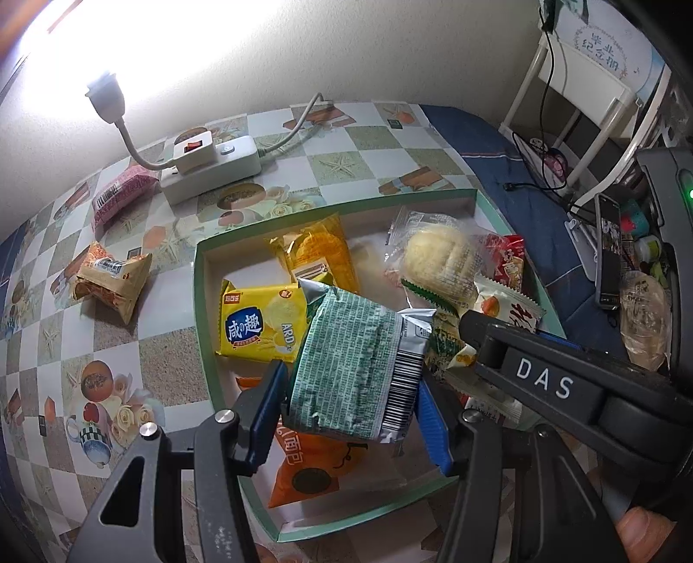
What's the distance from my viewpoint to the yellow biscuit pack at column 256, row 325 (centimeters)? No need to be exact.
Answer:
Depth: 16 centimeters.
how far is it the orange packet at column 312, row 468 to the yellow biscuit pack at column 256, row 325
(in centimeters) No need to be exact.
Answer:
Just about 9 centimeters.
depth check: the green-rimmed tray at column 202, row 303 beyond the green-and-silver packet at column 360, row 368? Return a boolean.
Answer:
true
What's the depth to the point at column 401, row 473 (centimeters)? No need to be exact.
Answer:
I'd say 16 centimeters.
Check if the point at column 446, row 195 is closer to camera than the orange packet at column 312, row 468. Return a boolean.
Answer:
false
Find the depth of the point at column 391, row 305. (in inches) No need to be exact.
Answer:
I'd estimate 9 inches.
